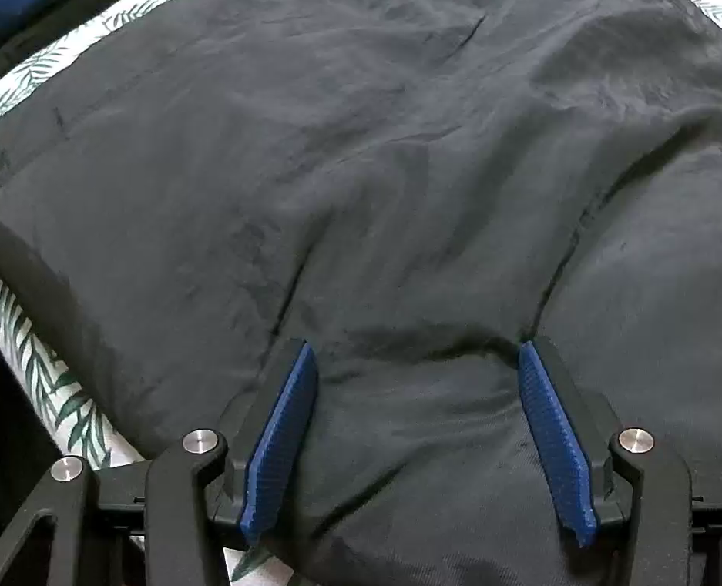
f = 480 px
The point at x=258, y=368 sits 11.5 cm from the camera.
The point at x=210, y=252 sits 13.4 cm from the camera.
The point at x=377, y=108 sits 16.2 cm from the camera.
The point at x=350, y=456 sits 9.8 cm from the camera.
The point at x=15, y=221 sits 14.9 cm from the camera.
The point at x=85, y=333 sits 12.6 cm from the camera.
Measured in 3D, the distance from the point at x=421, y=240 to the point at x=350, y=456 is 5.9 cm.
